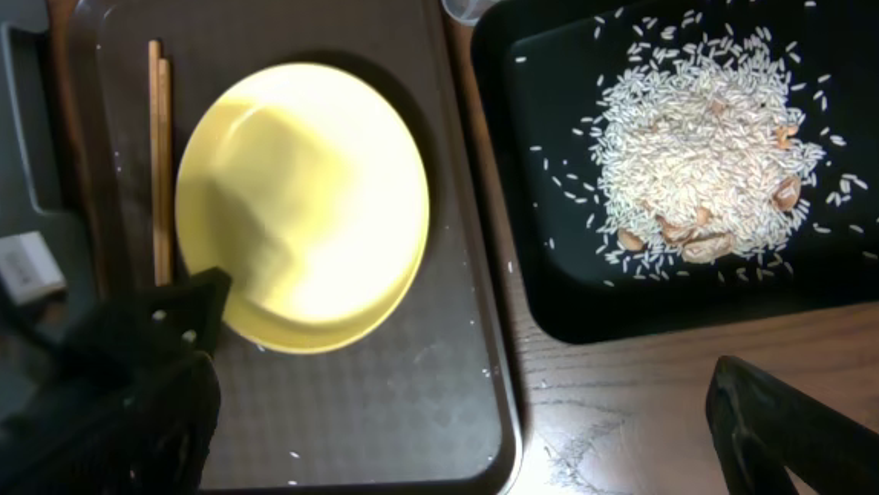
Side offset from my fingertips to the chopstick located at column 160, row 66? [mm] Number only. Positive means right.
-223

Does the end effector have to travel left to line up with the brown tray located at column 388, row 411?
Yep.

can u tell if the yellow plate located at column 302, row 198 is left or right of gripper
left

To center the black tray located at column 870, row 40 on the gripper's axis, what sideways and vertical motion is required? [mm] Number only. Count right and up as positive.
(208, 49)

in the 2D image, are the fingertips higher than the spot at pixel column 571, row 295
Nope.

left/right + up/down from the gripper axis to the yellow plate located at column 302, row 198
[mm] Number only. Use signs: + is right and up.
(-108, -60)

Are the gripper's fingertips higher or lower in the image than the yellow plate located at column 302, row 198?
Lower.

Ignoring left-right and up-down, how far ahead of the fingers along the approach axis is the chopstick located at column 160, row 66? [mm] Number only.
307

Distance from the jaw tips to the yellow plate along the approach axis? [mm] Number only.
245

